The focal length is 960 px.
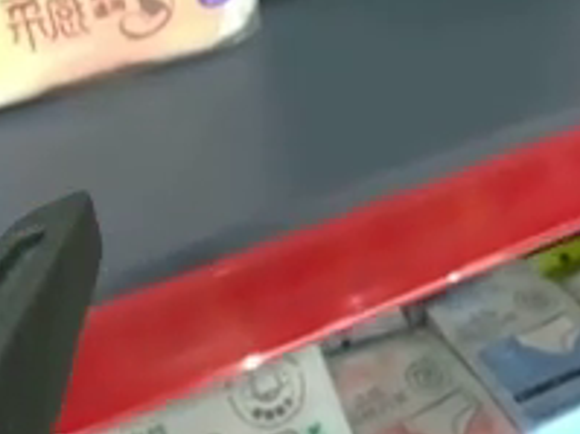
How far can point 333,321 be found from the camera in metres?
0.347

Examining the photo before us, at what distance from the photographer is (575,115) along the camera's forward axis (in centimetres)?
36.4

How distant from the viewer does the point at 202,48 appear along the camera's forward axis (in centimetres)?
41.5

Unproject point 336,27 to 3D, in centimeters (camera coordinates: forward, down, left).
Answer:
(43.2, -8.3, -2.2)

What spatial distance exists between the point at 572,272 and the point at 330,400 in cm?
29.5

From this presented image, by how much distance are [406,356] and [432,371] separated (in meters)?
0.029

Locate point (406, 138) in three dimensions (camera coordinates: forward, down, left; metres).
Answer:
(0.361, -0.029, -0.045)

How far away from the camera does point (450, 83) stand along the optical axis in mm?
386

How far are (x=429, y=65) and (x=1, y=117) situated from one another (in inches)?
6.94

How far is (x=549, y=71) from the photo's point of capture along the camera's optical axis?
0.386m

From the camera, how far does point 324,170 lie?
0.352 meters

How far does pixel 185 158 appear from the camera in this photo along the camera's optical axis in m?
0.368

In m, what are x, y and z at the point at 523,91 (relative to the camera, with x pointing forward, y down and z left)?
(0.376, -0.049, -0.093)

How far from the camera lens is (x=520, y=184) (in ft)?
1.182

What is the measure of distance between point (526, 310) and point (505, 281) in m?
0.042

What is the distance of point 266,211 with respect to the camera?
337 mm
